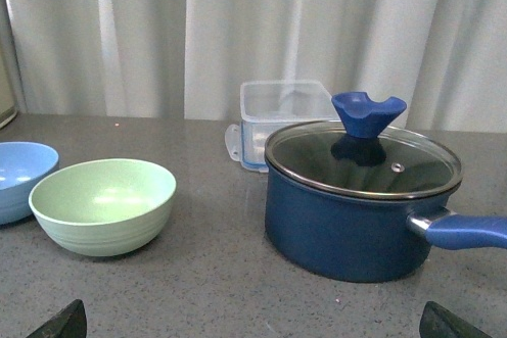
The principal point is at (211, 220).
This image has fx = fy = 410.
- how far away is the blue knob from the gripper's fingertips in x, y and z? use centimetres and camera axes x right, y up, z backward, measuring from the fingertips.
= 11.9, 10.8, -23.6
